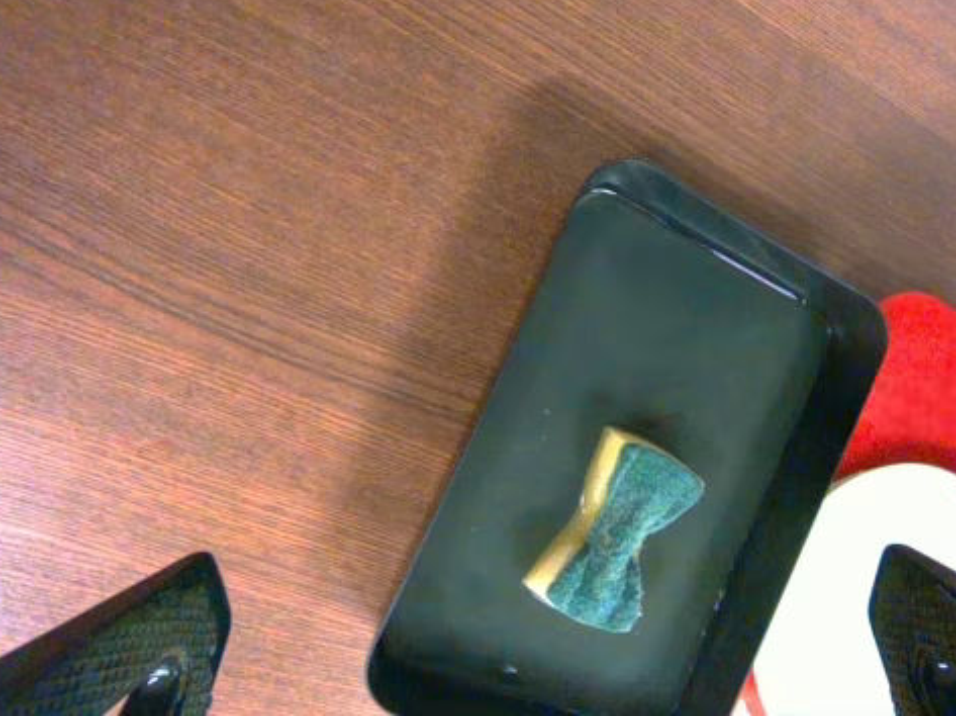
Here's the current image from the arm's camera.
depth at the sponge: 12.7 in.
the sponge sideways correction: Right by 1.2 in.
